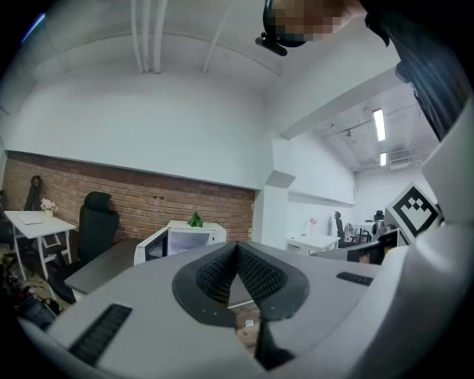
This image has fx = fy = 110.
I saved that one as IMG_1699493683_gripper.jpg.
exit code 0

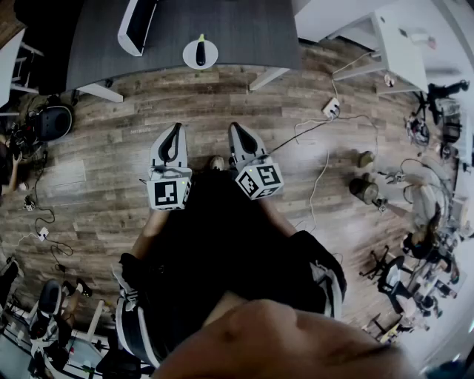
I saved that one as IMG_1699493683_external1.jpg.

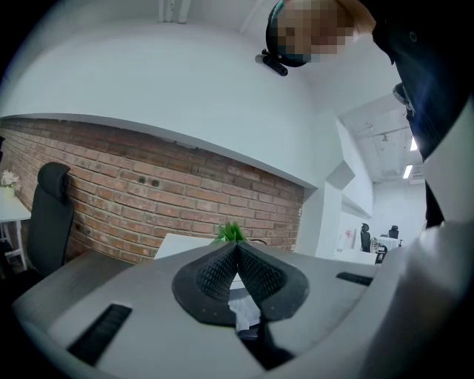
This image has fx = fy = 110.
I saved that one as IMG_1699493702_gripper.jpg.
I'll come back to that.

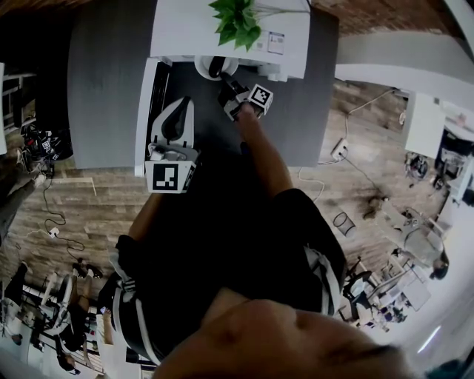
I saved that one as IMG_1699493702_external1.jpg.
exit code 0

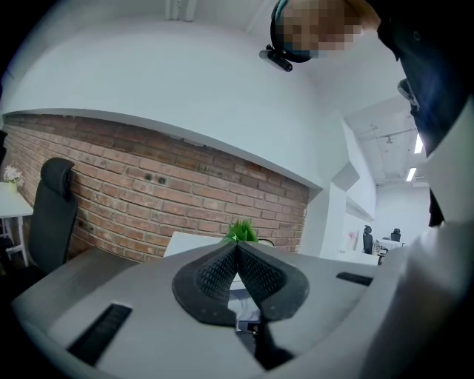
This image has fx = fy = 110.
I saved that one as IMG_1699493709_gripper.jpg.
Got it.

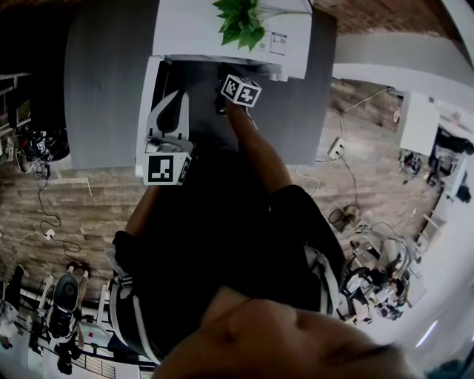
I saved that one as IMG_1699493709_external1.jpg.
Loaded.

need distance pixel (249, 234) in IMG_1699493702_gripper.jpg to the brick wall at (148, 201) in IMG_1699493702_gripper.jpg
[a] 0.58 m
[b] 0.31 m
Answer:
[a] 0.58 m
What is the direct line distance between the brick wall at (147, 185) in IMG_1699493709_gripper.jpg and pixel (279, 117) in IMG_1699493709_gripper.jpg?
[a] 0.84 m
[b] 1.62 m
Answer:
[a] 0.84 m
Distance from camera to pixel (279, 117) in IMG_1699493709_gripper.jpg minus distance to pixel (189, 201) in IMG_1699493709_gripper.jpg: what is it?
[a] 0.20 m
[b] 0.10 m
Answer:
[b] 0.10 m
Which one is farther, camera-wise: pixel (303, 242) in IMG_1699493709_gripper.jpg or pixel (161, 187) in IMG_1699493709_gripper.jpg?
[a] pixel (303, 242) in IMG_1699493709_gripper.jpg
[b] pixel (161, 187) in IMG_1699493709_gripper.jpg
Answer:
[a] pixel (303, 242) in IMG_1699493709_gripper.jpg
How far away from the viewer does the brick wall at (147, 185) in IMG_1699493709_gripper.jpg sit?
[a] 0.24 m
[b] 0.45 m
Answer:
[b] 0.45 m
